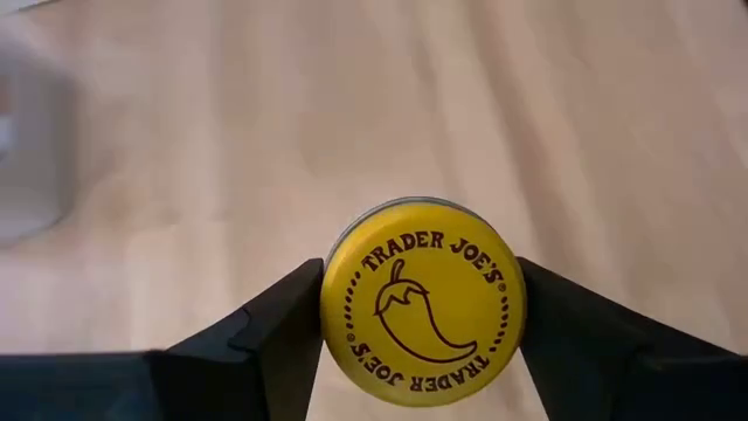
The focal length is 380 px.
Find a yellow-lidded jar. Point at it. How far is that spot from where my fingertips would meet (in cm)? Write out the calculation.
Where the fingertips would meet: at (412, 280), depth ≈ 11.0 cm
Yellow-lidded jar: at (423, 297), depth ≈ 8.3 cm
Ahead = object depth − fingertip depth = 8.3 − 11.0 = -2.7 cm
Right of the fingertips ≈ 0.0 cm
Down from the fingertips ≈ -0.1 cm
Distance = √(ahead² + right² + down²) = √((-2.7)² + 0.0² + (-0.1)²) = 2.7 cm
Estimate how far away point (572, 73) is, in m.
0.277
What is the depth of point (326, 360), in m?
0.273
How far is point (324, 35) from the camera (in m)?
0.333
